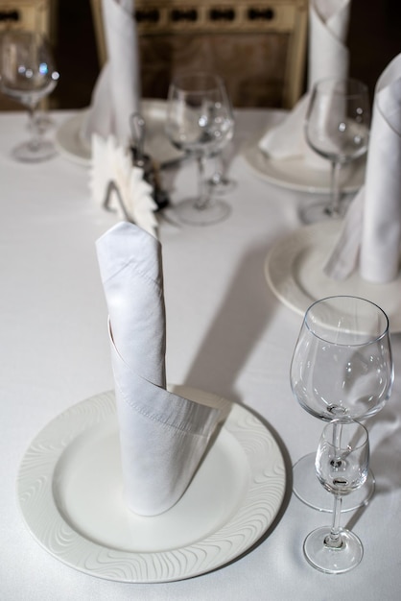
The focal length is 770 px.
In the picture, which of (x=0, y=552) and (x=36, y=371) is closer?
(x=0, y=552)

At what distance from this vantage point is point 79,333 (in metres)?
1.10

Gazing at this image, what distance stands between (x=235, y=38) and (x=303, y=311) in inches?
47.0

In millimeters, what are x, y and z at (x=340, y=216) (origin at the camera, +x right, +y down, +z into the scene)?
(256, -154, 1409)

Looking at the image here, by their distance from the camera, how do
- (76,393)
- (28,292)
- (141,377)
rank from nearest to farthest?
(141,377), (76,393), (28,292)

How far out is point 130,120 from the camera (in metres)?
1.44

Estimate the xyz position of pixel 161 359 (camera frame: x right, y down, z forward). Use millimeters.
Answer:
(-38, 58, 760)

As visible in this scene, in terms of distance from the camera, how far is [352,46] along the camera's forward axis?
4.62 metres

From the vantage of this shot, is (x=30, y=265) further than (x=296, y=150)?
No

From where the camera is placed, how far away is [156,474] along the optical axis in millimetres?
800

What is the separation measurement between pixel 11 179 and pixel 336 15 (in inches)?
27.5

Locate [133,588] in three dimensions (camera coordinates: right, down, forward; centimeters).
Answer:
(-6, 28, 75)

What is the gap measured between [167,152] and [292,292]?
566mm

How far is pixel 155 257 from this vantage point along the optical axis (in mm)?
701

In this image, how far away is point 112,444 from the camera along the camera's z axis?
91 centimetres

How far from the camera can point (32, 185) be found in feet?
4.94

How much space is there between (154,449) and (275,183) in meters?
0.79

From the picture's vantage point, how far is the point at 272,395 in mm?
986

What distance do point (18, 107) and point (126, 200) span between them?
0.89m

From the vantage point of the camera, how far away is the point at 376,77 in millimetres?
4160

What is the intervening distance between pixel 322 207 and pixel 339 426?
715 mm

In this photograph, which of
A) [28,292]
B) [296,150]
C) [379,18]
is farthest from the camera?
[379,18]

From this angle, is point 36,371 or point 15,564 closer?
point 15,564
